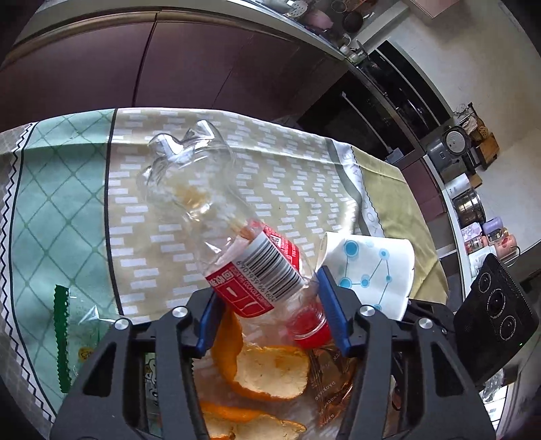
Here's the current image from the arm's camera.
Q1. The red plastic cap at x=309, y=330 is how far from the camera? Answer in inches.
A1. 4.2 inches.

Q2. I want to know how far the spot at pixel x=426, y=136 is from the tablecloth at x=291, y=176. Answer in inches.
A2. 66.8 inches.

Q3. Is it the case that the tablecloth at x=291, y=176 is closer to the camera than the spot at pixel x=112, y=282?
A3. Nope.

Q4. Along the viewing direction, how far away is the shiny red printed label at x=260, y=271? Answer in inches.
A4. 3.3 inches.

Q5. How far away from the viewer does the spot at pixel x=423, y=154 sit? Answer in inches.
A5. 45.6 inches.

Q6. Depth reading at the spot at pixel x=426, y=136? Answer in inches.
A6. 48.7 inches.

